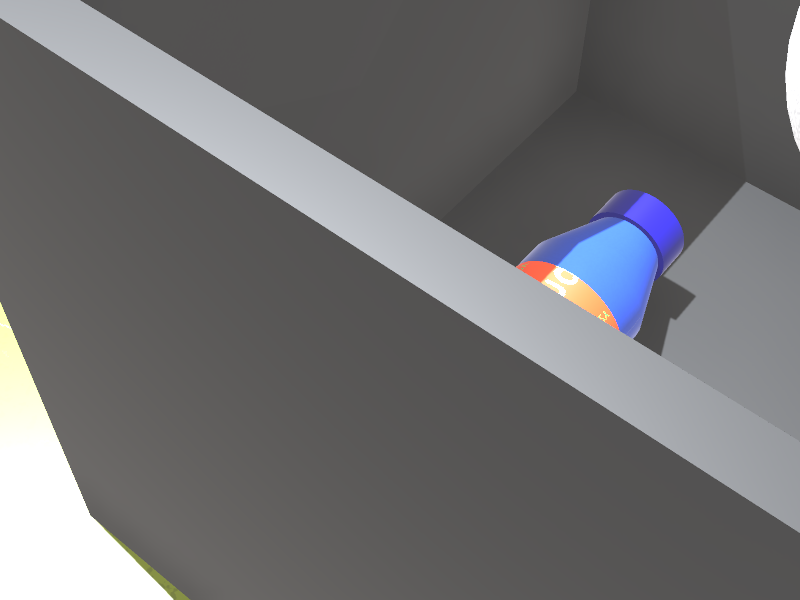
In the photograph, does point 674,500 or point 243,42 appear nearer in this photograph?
point 674,500

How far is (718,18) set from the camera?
427 millimetres

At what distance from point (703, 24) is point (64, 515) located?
0.882 ft

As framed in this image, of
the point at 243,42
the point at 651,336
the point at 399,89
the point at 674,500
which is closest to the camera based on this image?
the point at 674,500

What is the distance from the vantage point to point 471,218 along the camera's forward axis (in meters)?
0.457

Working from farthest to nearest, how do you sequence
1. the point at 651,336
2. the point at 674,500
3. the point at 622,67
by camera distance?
1. the point at 622,67
2. the point at 651,336
3. the point at 674,500

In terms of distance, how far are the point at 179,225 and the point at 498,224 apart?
10.40 inches

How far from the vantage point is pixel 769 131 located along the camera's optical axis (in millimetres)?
445

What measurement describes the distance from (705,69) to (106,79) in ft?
0.999

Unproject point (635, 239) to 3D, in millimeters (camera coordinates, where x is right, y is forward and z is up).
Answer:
(76, 404, 20)

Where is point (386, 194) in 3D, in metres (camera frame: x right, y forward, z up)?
(-0.002, 0.173, 0.015)

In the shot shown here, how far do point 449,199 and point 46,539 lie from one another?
0.182 metres

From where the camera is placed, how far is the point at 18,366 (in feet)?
1.381

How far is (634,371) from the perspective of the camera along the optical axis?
0.510ft

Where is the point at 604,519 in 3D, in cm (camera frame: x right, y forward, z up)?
(2.8, 17.1, -3.0)

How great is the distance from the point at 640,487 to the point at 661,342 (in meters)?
0.271

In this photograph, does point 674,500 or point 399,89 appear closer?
point 674,500

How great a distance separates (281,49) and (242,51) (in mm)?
16

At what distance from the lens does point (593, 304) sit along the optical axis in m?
0.383

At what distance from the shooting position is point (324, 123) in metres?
0.355

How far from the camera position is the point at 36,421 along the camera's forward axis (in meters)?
0.408

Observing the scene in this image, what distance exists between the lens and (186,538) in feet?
1.073

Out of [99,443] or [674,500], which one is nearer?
[674,500]
